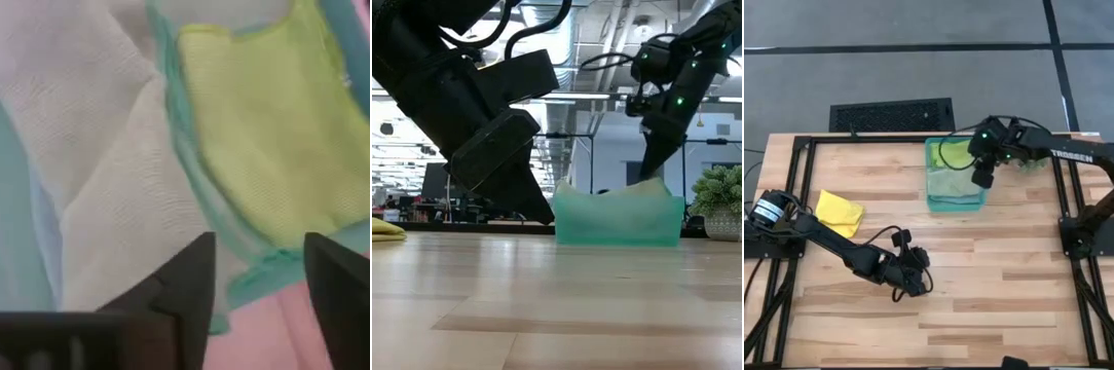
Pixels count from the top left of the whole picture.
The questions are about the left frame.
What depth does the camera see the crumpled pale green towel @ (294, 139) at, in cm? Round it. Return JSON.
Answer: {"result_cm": 19}
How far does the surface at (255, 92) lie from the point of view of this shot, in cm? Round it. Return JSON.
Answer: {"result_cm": 19}
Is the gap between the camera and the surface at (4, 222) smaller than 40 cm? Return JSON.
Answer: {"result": true}
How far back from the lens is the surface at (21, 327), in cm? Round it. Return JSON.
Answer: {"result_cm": 4}
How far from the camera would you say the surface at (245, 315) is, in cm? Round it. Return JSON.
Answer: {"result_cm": 21}
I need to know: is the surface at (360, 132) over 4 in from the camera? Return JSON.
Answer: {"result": true}
